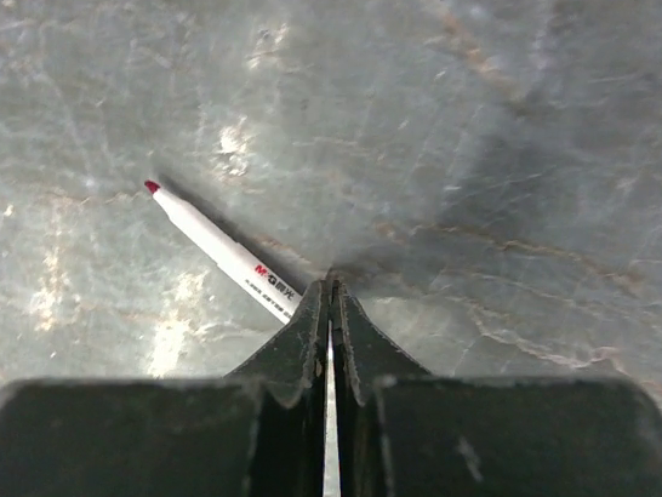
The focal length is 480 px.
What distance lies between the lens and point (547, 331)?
0.469ft

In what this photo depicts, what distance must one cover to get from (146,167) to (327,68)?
2.70 inches

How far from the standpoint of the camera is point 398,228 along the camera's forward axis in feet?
0.460

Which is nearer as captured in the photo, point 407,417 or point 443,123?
point 407,417

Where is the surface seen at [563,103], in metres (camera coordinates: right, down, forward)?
(0.057, -0.036, 0.115)

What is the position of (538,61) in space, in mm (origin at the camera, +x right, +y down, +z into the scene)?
(50, -45, 112)

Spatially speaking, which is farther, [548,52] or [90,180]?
[90,180]

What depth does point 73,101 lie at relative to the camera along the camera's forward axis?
14.9 cm

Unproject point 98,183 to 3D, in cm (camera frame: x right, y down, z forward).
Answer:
(-7.9, -2.2, 16.0)

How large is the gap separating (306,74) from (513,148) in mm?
59

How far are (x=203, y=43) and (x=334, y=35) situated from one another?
3.8 cm

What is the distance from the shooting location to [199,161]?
0.147 metres

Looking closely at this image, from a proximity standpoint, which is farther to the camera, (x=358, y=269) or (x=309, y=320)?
(x=358, y=269)

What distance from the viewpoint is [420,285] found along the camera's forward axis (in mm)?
147

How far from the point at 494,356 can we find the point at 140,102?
0.446ft

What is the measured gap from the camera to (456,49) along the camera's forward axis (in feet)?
0.379

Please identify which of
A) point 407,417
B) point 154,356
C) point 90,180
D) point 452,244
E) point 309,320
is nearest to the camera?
point 407,417

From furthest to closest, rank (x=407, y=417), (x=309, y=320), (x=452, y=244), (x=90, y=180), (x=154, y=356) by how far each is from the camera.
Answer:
1. (x=154, y=356)
2. (x=90, y=180)
3. (x=452, y=244)
4. (x=309, y=320)
5. (x=407, y=417)

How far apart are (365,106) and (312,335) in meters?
0.064

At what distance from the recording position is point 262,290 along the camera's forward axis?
155 millimetres

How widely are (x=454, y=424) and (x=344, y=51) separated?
0.109 m

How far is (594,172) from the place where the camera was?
0.393 feet

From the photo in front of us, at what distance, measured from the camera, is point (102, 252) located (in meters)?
0.173
